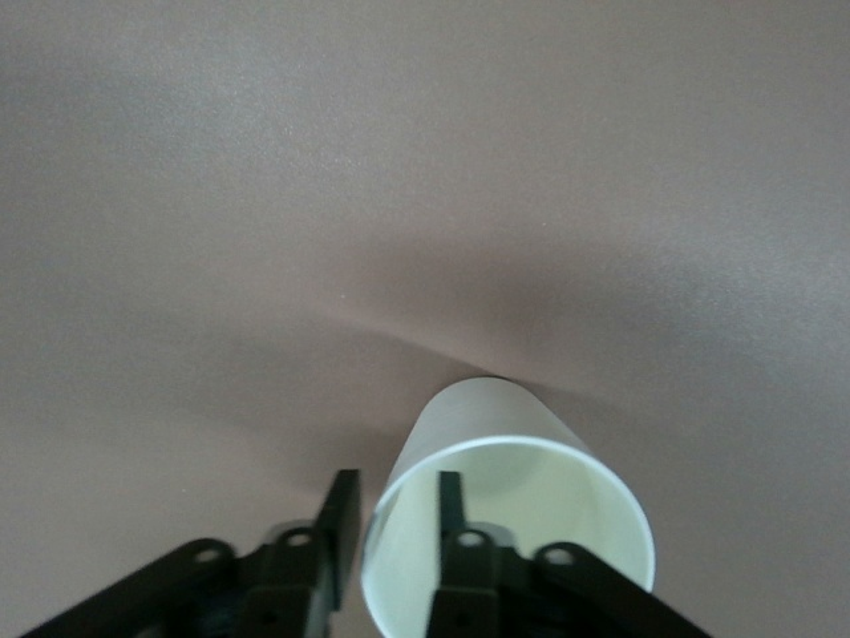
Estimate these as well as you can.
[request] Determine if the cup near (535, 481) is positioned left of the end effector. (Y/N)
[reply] N
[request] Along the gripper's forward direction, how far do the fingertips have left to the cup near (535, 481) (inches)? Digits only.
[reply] 1.8
